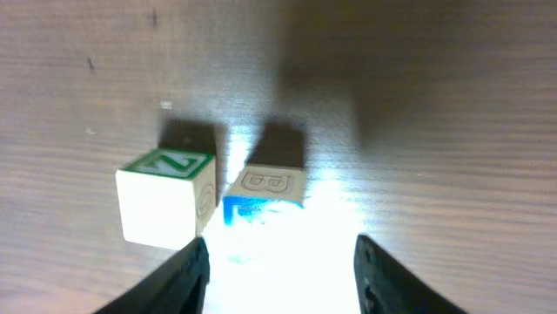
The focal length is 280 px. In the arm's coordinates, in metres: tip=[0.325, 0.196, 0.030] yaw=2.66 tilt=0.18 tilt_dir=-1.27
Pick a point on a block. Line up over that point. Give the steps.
Block: at (165, 183)
Spot straight below the gripper: (287, 206)
Gap right in the picture ≈ -0.042 m
Gap up in the picture ≈ 0.021 m
Picture right, in the arm's axes = (cos(yaw), sin(yaw)) = (cos(2.66), sin(2.66)) = (-0.886, 0.463)
Picture up, in the arm's axes = (-sin(yaw), cos(yaw)) = (-0.463, -0.886)
Move = gap right × picture right + gap up × picture up = -0.042 × (-0.886, 0.463) + 0.021 × (-0.463, -0.886) = (0.027, -0.038) m
Target = tip + move = (0.325, 0.196) + (0.027, -0.038) = (0.352, 0.158) m
Length of the move = √(0.027² + (-0.038)²) = 0.047 m
Lined up before moving (within 0.02 m)? 0.047 ≥ 0.02, so no
